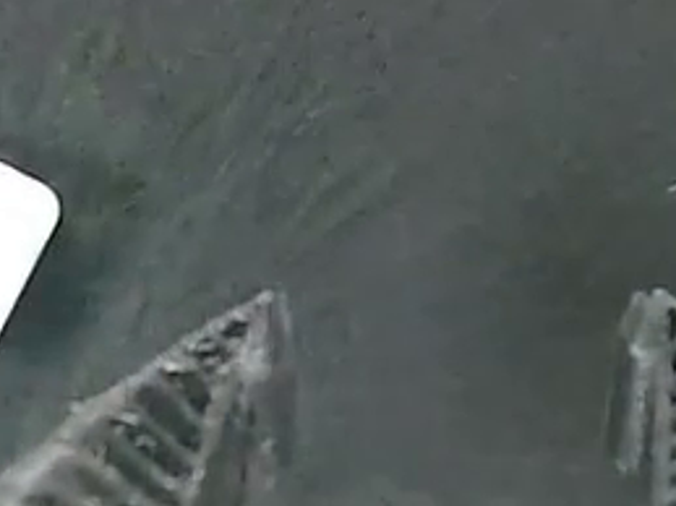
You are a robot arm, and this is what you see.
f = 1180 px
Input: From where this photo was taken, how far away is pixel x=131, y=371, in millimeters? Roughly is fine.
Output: 185 millimetres
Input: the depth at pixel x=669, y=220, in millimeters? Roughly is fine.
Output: 189 millimetres
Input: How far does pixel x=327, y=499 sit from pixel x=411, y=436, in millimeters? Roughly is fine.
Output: 17 millimetres
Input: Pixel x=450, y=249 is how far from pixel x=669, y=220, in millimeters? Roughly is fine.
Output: 36 millimetres
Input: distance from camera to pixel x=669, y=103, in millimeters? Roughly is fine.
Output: 185 millimetres
